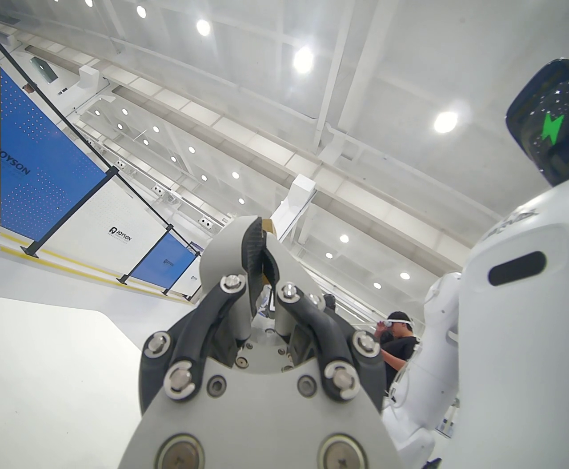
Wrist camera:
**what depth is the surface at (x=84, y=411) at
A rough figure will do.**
31 cm from the camera.

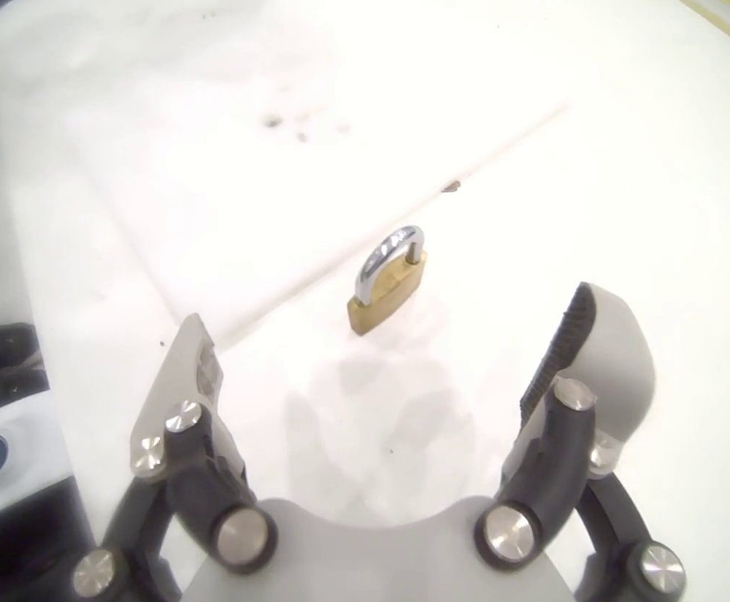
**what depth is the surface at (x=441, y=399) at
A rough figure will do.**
17 cm from the camera.

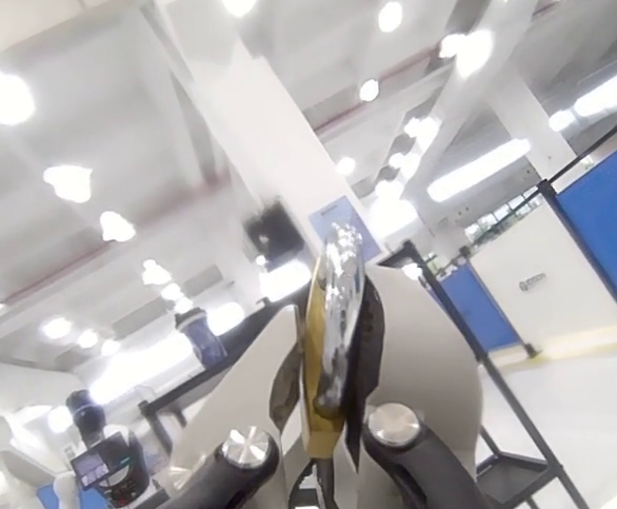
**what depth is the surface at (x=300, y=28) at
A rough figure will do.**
586 cm from the camera.

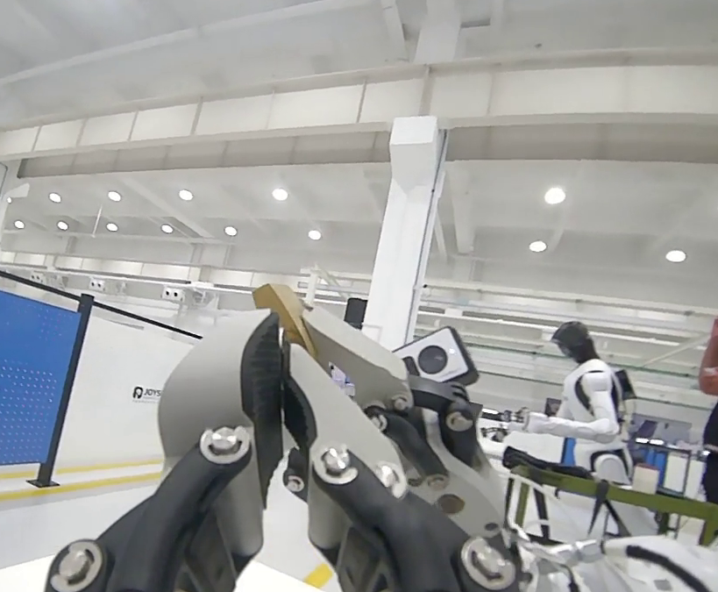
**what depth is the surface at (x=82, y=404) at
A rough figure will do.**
236 cm from the camera.

